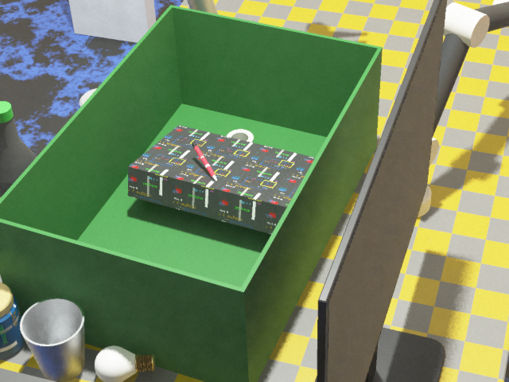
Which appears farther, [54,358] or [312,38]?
[312,38]

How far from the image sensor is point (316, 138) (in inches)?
74.52

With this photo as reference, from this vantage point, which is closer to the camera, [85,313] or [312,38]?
[85,313]

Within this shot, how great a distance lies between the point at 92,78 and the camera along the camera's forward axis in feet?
10.376

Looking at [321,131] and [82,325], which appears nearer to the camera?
[82,325]

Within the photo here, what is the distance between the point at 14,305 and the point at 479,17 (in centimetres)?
83.1

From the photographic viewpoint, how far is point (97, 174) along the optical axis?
5.650 ft

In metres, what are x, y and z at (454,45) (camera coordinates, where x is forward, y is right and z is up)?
(1.599, 0.314, 0.228)

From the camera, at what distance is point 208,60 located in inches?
74.29

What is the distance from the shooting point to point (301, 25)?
2184 millimetres

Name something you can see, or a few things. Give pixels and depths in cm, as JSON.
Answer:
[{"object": "bulb", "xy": [121, 364], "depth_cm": 145.6}, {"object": "pen", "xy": [204, 161], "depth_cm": 168.5}]

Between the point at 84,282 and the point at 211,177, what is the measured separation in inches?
12.86

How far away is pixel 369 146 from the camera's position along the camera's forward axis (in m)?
1.813

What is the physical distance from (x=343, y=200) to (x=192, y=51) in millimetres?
416

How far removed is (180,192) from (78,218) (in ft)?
0.587

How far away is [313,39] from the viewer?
69.41 inches

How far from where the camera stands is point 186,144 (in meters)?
1.779

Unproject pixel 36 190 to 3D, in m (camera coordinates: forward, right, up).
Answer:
(1.545, -0.331, 0.001)
